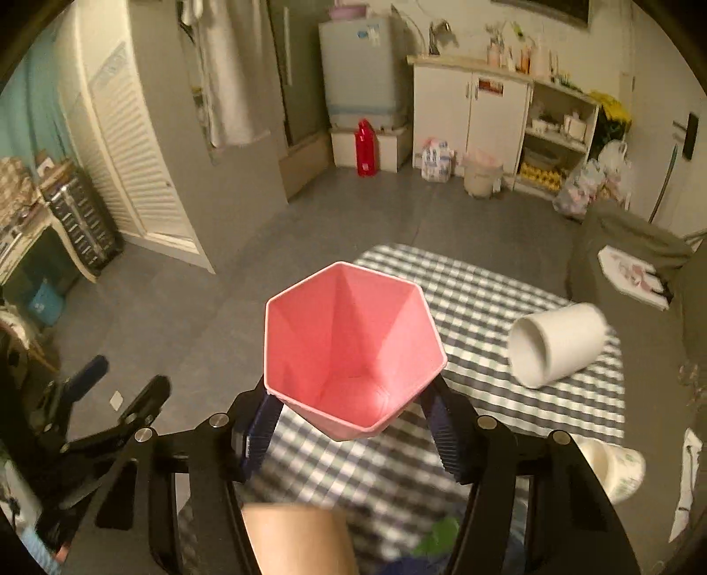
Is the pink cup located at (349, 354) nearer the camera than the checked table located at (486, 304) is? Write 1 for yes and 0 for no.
1
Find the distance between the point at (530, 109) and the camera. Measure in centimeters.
About 115.4 centimeters
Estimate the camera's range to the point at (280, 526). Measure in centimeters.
About 11.3 centimeters
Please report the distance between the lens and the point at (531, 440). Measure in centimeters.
About 6.3 centimeters
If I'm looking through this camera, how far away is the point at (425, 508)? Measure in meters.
About 0.166 meters
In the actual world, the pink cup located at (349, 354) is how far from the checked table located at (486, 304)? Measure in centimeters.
About 21.7 centimeters
